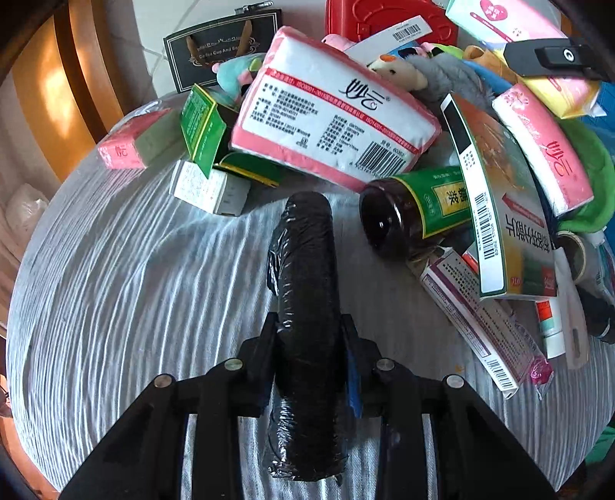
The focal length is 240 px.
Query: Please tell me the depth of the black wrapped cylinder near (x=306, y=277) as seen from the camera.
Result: It's about 10.7cm away.
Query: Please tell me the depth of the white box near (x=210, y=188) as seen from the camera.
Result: It's about 14.6cm away.
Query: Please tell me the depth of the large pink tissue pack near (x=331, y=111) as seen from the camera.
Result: It's about 10.6cm away.
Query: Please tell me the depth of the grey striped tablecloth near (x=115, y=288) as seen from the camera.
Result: It's about 14.3cm away.
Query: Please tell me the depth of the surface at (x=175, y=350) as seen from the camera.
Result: It's about 12.0cm away.
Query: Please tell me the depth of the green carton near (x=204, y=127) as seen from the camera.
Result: It's about 14.6cm away.
